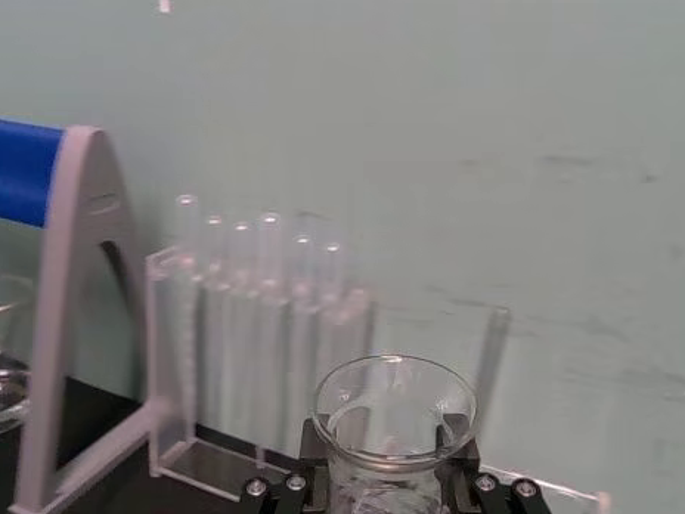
**Question:** between the point at (x=405, y=228) and the point at (x=634, y=180) which is further from camera
A: the point at (x=405, y=228)
B: the point at (x=634, y=180)
**Answer:** A: the point at (x=405, y=228)

**Question:** I'm trying to tell which is farther from the camera, the point at (x=529, y=146) or the point at (x=28, y=237).
A: the point at (x=28, y=237)
B: the point at (x=529, y=146)
**Answer:** A: the point at (x=28, y=237)

**Question:** Estimate the distance that separates the point at (x=654, y=445) and the point at (x=529, y=146).
A: 11.4 cm
B: 21.6 cm
**Answer:** B: 21.6 cm

